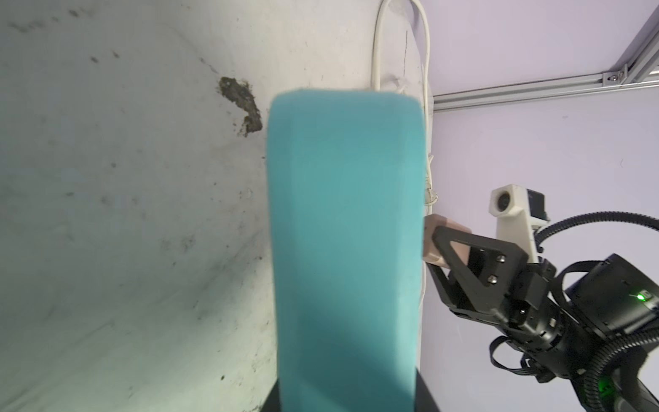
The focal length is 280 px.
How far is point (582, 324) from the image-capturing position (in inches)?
9.89

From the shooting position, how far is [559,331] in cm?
25.1

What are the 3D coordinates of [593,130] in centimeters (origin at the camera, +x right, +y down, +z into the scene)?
(58.6, -15.6, 58.8)

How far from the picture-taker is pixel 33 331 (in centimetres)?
9.0

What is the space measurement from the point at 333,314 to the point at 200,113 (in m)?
0.117

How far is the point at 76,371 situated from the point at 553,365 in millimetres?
353

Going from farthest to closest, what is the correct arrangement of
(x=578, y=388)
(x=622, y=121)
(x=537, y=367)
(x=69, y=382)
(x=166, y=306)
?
(x=622, y=121) > (x=537, y=367) > (x=578, y=388) > (x=166, y=306) > (x=69, y=382)

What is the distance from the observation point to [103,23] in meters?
0.105

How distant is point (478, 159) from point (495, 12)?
0.313m

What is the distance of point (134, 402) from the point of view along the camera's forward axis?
114mm

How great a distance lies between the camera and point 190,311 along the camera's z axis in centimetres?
13.4

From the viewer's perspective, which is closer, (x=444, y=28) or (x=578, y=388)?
(x=578, y=388)

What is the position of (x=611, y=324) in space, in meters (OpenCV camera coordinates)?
(0.254, 0.100, 0.233)

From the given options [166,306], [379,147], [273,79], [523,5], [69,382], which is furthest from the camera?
[523,5]

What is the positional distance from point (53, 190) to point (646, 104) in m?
0.900

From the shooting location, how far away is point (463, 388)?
0.652 m

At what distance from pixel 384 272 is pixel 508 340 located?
29.5cm

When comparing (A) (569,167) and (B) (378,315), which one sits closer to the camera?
(B) (378,315)

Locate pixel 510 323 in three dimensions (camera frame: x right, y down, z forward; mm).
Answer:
(159, 97, 235)

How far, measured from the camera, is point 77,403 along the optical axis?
0.099 metres

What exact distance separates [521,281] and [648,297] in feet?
0.348

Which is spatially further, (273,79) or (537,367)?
(537,367)

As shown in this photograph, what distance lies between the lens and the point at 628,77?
0.528 m
